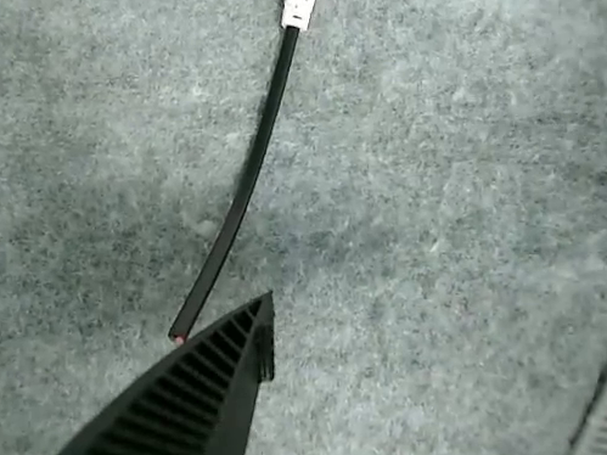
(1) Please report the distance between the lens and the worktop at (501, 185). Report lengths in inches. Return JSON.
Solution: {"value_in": 7.4}
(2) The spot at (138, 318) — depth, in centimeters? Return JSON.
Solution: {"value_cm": 19.5}
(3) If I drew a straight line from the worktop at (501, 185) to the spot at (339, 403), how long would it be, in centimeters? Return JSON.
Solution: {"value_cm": 9.2}
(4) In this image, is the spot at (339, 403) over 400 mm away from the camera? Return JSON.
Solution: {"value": false}
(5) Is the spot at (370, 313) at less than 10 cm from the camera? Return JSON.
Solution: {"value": false}
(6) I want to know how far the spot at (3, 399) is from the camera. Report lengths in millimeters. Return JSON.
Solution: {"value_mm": 196}
